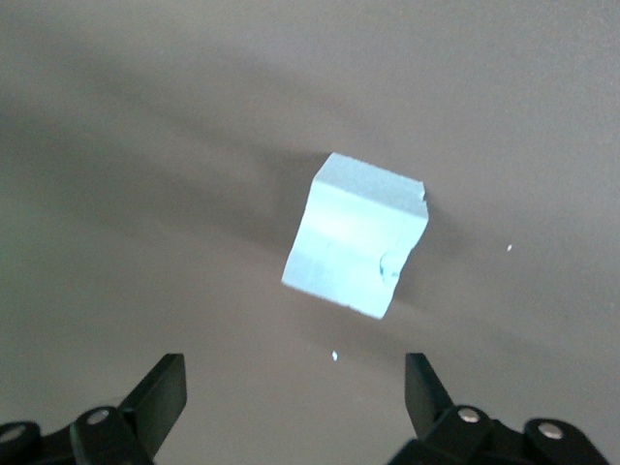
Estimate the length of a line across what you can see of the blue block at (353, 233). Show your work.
True size ~ 5.4 cm
Endpoints: (303, 216), (408, 253)
Apparent size = sqrt((408 - 303)**2 + (253 - 216)**2) = 111 px
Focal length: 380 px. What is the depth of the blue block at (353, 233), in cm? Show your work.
Depth = focal length * true size / apparent size = 380 * 5.4 / 111 = 18.5 cm
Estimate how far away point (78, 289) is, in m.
0.314
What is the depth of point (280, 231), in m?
0.256
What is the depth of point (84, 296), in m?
0.317
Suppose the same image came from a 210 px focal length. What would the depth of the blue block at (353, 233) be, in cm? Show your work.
Depth = focal length * true size / apparent size = 210 * 5.4 / 111 = 10.2 cm
